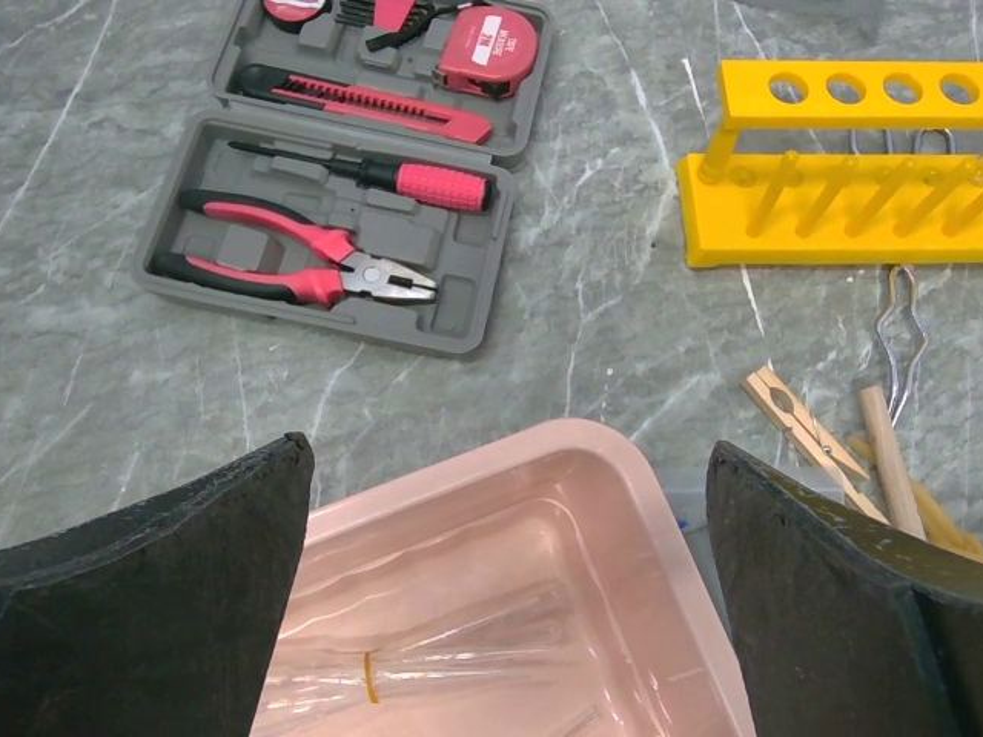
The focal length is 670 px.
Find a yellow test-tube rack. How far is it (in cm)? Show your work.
Pixel: (933, 198)
Endpoints: (909, 62), (909, 263)
Span in pixels = 263 - 62 = 201 px
Physical span: about 11.9 cm
Distance from the camera = focal length * physical span / span in pixels = 670 * 11.9 / 201 = 39.7 cm
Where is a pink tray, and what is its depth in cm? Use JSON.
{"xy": [535, 513], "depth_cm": 35.2}
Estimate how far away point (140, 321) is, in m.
0.384
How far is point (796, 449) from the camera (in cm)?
39.4
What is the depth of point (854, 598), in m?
0.079
